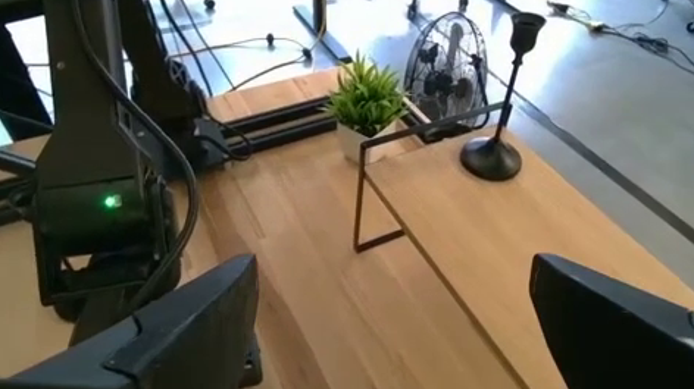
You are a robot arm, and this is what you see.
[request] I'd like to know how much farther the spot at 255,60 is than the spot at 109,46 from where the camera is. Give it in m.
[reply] 2.294
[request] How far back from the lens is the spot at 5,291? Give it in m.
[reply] 0.578
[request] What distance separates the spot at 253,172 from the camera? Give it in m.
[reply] 0.739
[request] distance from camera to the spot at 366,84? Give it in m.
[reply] 0.675
